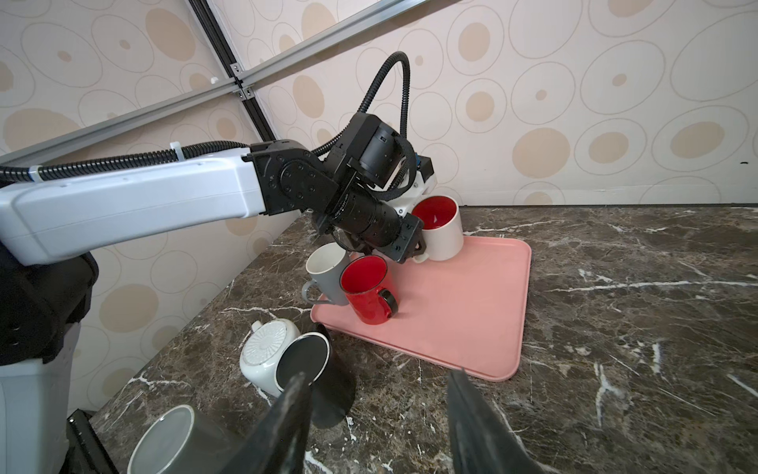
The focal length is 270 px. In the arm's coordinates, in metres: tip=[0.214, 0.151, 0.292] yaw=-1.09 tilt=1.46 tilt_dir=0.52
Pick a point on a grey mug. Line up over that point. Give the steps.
Grey mug: pixel (329, 271)
Where the gripper would land: below the image
Gap right in the image ≈ -0.153 m
Gap up in the image ≈ 0.306 m
Image right, in the arm's axes = (cos(yaw), sin(yaw)) = (cos(-1.09), sin(-1.09)) = (0.462, -0.887)
Image up, in the arm's axes = (-sin(yaw), cos(yaw)) = (0.887, 0.462)
Move = gap right × image right + gap up × image up = -0.153 × (0.462, -0.887) + 0.306 × (0.887, 0.462) = (0.201, 0.277) m
Goal = tip + move = (0.214, 0.151) + (0.201, 0.277) = (0.415, 0.428) m
Length of the move = √(0.201² + 0.277²) = 0.342 m
Lined up to begin with (within 0.02 m)? 0.342 ≥ 0.02, so no
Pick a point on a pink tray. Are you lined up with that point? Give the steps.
Pink tray: pixel (464, 316)
Where the gripper would land: below the image
Gap right in the image ≈ 0.053 m
Gap up in the image ≈ 0.244 m
Image right, in the arm's axes = (cos(yaw), sin(yaw)) = (cos(-1.09), sin(-1.09)) = (0.462, -0.887)
Image up, in the arm's axes = (-sin(yaw), cos(yaw)) = (0.887, 0.462)
Move = gap right × image right + gap up × image up = 0.053 × (0.462, -0.887) + 0.244 × (0.887, 0.462) = (0.241, 0.066) m
Goal = tip + move = (0.214, 0.151) + (0.241, 0.066) = (0.455, 0.217) m
Length of the move = √(0.241² + 0.066²) = 0.250 m
Lined up (within 0.02 m)? 0.250 ≥ 0.02, so no
